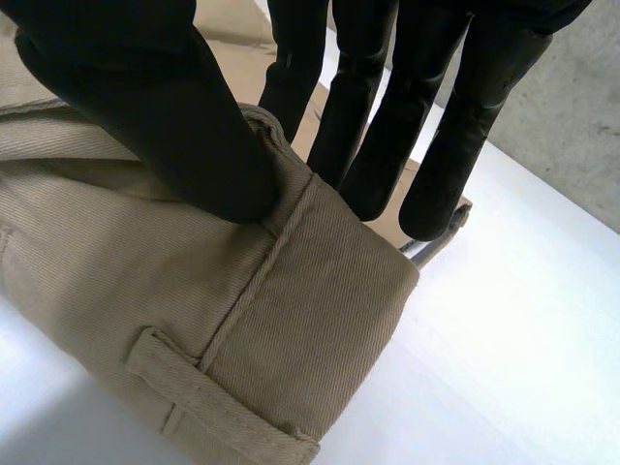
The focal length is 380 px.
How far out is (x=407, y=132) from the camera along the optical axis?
0.412 ft

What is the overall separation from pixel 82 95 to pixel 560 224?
1.876 ft

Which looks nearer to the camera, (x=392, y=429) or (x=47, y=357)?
(x=47, y=357)

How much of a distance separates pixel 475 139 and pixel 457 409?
0.159 metres

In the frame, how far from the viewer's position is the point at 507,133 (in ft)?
2.071

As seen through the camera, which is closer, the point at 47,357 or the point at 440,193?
the point at 440,193

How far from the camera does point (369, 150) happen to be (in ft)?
0.418

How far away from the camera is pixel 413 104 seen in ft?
0.407

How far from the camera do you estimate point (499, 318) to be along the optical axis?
281 millimetres

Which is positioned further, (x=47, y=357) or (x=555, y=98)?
(x=555, y=98)

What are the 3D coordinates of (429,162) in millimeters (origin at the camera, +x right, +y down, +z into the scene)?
(38, -21, 117)

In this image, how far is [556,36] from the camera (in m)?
0.551

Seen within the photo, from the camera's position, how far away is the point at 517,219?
440 millimetres

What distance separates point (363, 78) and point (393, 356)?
14.8cm

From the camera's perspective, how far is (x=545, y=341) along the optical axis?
0.942ft

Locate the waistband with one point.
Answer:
(320,319)

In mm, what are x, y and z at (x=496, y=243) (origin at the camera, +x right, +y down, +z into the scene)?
(184, 14, 368)

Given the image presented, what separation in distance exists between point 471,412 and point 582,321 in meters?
0.201
